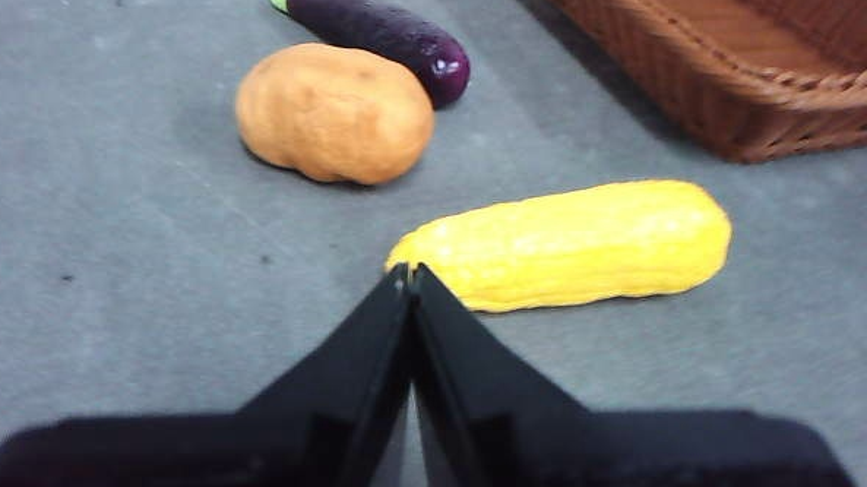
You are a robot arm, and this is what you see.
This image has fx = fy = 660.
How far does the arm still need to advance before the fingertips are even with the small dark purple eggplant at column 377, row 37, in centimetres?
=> That'd be 25.6 cm.
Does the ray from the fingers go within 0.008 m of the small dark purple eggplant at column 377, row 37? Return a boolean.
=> False
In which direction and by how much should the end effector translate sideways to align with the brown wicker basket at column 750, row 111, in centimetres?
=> That's 15.8 cm right.
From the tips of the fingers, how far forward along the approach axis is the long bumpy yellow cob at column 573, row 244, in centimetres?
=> It's 9.9 cm.
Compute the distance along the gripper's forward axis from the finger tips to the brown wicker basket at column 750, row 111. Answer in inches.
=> That'd be 7.1 in.
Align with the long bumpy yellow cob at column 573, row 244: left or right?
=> Right, I think.
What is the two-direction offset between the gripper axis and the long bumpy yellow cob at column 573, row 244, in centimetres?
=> Move the gripper 5.9 cm right and 4.5 cm down.
